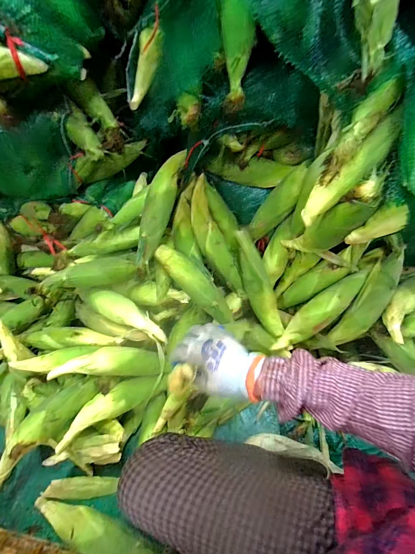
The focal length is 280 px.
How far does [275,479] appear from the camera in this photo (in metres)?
0.450

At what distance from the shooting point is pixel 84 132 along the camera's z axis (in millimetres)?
693

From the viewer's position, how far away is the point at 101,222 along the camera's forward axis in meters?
0.765

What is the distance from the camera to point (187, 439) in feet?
1.659

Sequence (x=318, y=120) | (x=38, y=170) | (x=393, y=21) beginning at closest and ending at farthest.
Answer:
(x=393, y=21) < (x=318, y=120) < (x=38, y=170)

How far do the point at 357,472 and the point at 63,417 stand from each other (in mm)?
620

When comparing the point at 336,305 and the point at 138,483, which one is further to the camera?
the point at 336,305

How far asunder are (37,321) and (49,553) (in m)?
0.598

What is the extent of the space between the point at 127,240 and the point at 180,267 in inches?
8.48

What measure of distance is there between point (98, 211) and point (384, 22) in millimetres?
764

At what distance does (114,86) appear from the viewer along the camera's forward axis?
31.22 inches

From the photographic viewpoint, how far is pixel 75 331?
800 millimetres

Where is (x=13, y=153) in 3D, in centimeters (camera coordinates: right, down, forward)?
(-48.6, -30.9, 69.7)

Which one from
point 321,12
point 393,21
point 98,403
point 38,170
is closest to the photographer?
point 393,21

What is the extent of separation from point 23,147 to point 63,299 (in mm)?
467

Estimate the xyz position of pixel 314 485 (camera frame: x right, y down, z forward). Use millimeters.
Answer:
(169, 329, 439)

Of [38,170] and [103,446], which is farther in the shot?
[38,170]

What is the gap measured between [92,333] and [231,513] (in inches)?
23.12

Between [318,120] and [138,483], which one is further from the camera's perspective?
[318,120]

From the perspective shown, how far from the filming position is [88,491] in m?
0.708

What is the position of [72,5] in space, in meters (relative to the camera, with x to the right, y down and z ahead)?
(-0.266, -0.535, 0.550)

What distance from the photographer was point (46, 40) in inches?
20.70

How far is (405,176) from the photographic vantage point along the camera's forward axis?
1.410 feet
